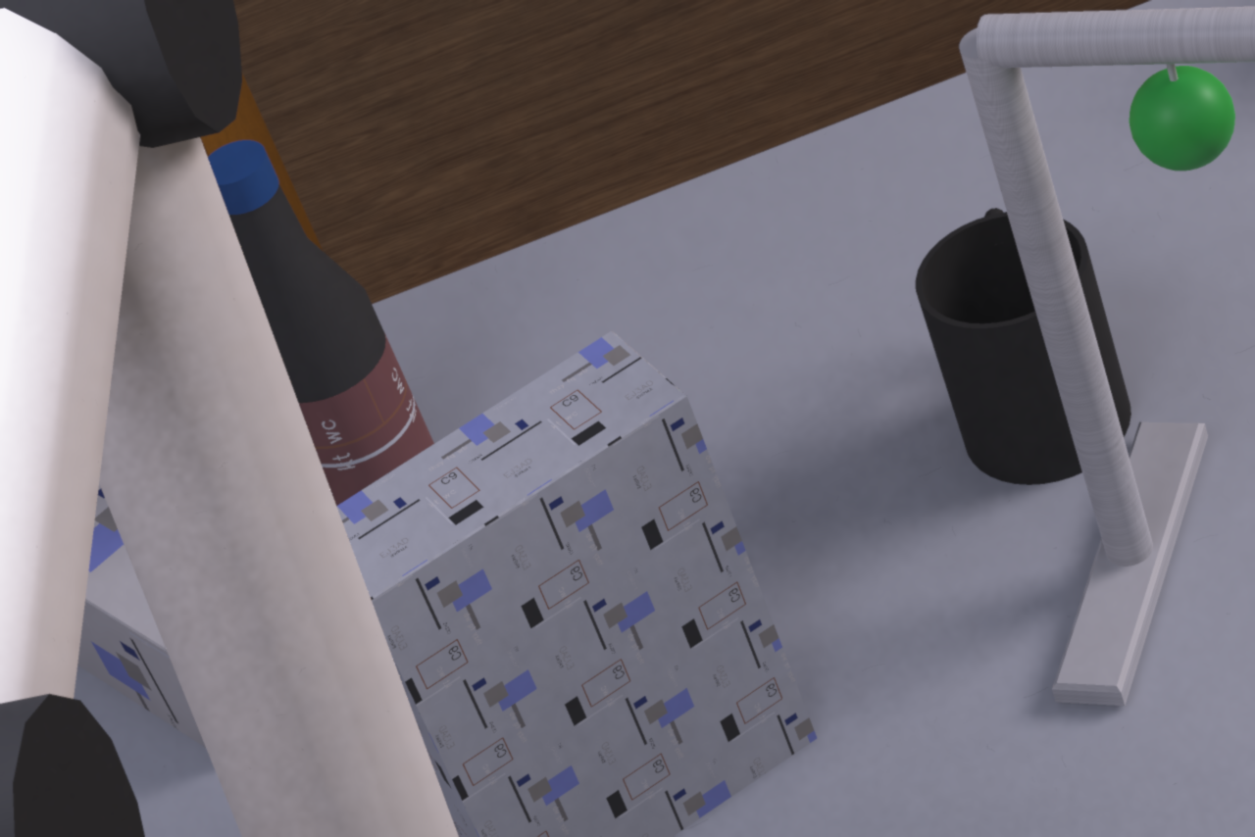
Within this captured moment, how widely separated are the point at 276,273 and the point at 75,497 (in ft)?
2.035

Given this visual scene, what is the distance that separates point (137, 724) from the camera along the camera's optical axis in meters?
1.676

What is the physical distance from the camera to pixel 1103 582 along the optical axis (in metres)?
1.545

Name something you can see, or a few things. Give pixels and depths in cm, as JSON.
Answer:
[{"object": "ball", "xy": [1181, 119], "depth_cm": 135.6}, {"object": "box", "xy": [577, 611], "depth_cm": 143.8}]

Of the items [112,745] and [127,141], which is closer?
[112,745]

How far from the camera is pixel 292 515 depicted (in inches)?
45.66

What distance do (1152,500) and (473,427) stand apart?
32.1 cm

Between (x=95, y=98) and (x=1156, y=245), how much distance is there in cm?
77.6

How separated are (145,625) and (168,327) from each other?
51.2 cm

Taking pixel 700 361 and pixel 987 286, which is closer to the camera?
pixel 987 286

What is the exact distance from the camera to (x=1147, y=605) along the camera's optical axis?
153.1 cm

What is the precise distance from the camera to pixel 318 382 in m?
1.617

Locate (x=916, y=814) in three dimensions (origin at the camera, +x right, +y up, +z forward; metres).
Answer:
(0.119, -0.164, 1.496)

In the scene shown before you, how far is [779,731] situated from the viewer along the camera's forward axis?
60.21 inches

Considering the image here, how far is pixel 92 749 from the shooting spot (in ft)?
3.044

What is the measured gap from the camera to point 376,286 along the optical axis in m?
3.339

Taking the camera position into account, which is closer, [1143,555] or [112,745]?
[112,745]

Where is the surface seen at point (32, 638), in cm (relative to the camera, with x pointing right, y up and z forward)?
(-15.4, -5.7, 94.1)
